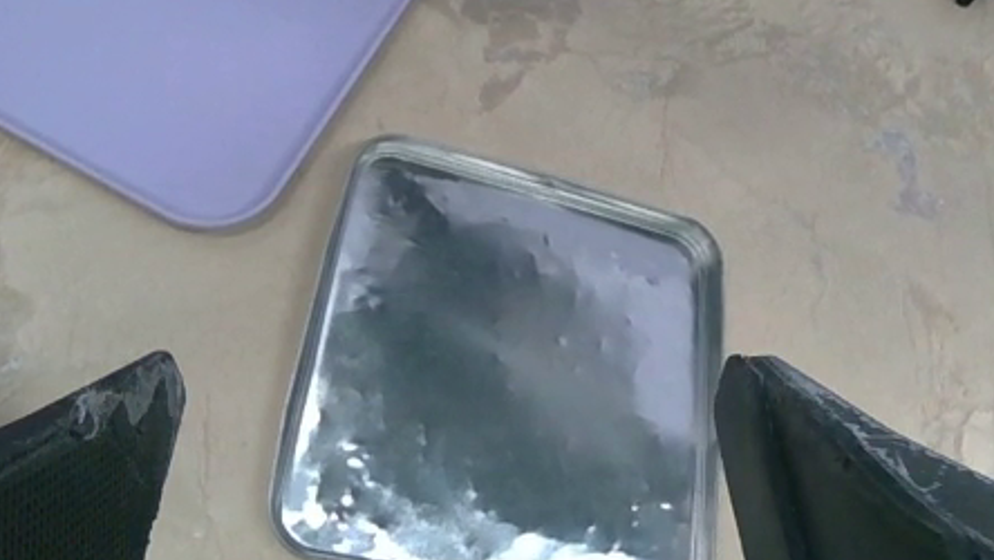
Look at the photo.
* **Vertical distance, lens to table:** 15.8 inches
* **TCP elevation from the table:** 10.2 inches
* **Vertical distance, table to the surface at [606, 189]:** 0.0 inches
